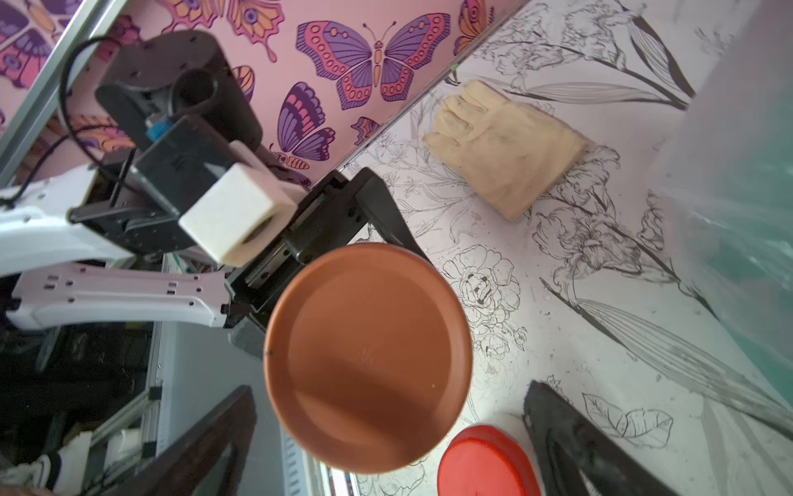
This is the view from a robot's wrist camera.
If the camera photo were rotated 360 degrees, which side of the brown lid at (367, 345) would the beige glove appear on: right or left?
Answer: Right.
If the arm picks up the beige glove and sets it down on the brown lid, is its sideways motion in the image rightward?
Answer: No.
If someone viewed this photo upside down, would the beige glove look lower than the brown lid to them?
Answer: Yes.
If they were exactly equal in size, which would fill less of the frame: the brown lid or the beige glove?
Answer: The beige glove.
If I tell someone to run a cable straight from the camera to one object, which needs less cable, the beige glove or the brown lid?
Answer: The brown lid.
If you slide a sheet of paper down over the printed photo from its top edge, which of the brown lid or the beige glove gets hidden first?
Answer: The beige glove.
